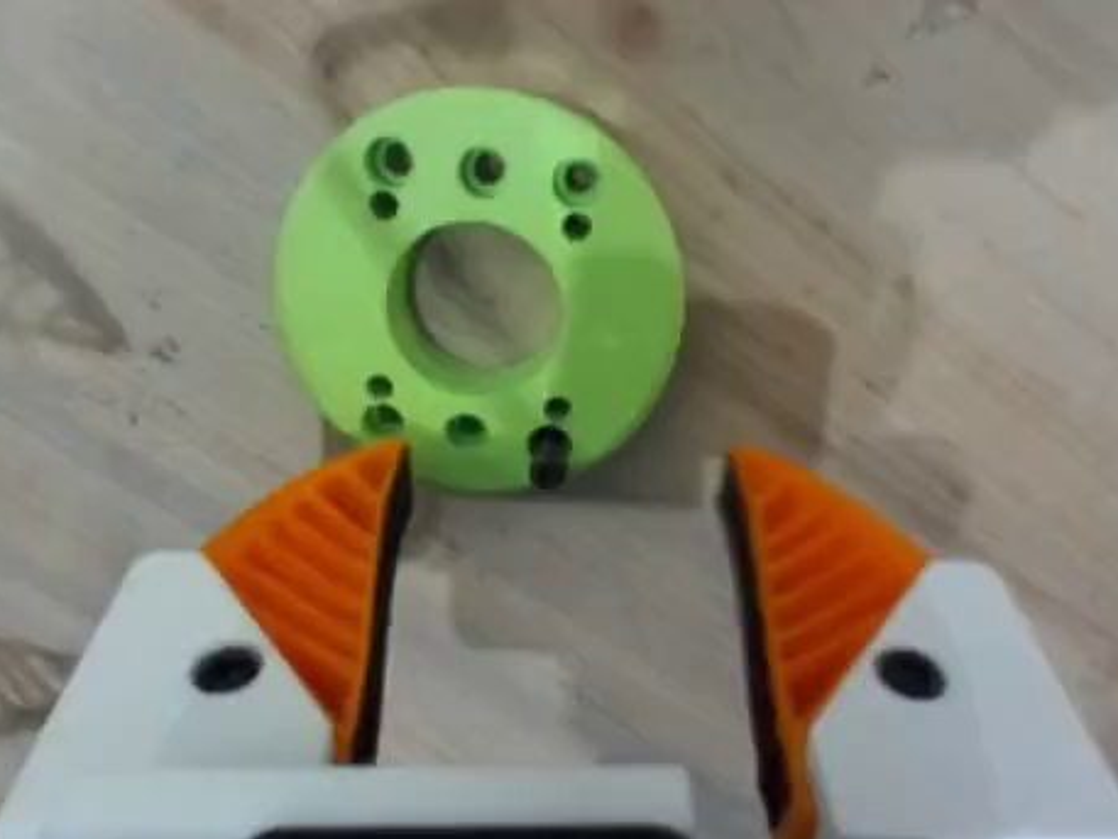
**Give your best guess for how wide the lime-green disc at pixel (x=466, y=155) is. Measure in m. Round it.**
about 0.09 m

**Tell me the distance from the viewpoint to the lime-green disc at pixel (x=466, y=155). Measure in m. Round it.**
about 0.18 m

